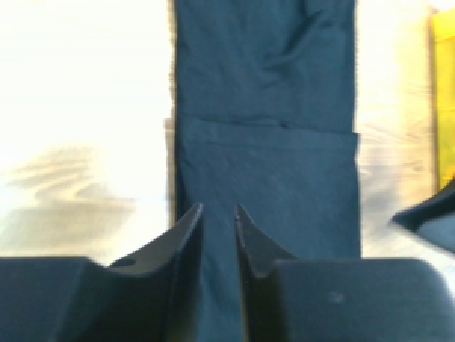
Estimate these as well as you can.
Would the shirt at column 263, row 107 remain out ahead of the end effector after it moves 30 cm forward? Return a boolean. false
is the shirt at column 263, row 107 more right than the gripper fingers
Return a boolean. true
